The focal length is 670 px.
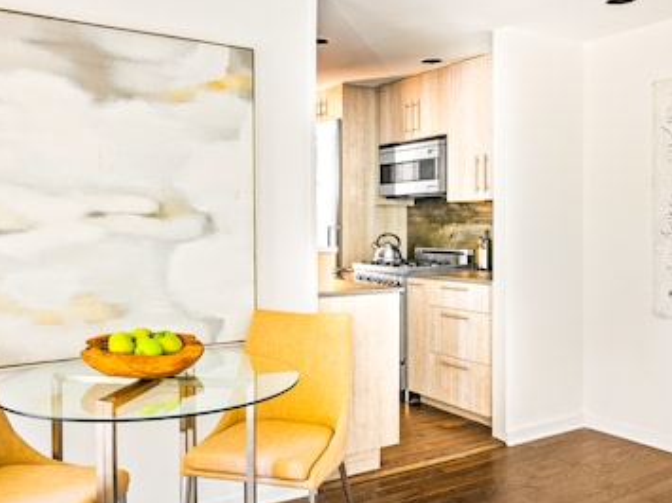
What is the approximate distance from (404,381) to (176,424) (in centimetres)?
239

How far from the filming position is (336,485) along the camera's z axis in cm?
349

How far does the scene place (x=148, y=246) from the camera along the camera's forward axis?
2.91 metres

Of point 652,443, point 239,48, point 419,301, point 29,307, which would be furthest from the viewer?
point 419,301

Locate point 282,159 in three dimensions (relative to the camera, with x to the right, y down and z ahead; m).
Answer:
(-0.26, -0.45, 3.30)

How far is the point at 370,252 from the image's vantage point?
233 inches

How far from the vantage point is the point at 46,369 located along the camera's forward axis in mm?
2471

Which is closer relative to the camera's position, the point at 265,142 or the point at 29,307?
the point at 29,307

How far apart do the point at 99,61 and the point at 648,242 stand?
3.20m

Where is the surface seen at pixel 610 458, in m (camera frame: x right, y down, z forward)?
(1.57, 1.18, 3.81)

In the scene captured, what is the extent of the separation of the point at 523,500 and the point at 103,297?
217 centimetres

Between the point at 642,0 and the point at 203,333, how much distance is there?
2844 millimetres

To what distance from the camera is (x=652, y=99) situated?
3.97 m

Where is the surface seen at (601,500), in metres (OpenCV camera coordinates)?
(1.28, 1.20, 3.23)

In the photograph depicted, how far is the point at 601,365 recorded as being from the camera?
4.34 meters

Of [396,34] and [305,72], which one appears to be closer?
[305,72]

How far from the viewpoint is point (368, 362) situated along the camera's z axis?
367 cm

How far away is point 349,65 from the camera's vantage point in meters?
4.96

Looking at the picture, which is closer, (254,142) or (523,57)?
(254,142)

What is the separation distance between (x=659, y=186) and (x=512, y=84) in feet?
3.50

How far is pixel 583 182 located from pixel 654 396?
1419 mm

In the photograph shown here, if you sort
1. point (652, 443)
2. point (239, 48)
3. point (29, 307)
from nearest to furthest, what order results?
point (29, 307), point (239, 48), point (652, 443)

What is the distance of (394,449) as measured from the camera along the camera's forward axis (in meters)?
4.04
